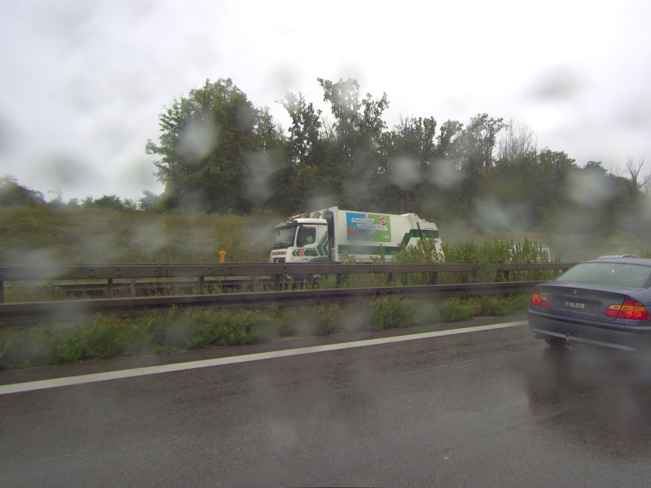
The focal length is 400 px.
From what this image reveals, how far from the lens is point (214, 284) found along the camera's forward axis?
344 inches

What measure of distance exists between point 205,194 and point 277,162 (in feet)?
37.7

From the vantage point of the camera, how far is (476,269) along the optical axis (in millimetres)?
9798

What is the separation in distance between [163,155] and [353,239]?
1473 inches

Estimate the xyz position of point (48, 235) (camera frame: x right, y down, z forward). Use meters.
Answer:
(-18.91, -0.56, 28.02)

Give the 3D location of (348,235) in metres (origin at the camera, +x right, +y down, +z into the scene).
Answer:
(1.07, -0.36, 18.37)

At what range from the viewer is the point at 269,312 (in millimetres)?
6866

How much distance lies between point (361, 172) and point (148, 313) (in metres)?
58.1

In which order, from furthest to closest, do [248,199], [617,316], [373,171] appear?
[373,171]
[248,199]
[617,316]

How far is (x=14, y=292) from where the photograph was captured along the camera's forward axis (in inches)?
268

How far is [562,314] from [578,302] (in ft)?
0.79

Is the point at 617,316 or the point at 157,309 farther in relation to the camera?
the point at 157,309

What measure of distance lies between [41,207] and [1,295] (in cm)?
3086

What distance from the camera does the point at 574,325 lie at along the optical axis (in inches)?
194

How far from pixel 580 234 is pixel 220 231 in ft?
212

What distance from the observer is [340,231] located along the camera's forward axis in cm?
1801

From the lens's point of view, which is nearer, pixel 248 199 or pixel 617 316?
pixel 617 316

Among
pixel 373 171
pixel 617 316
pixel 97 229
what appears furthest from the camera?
pixel 373 171

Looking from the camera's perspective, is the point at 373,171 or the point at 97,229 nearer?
the point at 97,229

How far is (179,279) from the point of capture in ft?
29.7

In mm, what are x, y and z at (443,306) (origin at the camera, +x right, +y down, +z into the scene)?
(2574, 1317, 8626)

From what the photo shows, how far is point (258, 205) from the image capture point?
5097cm

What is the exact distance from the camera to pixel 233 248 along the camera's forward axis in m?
32.1
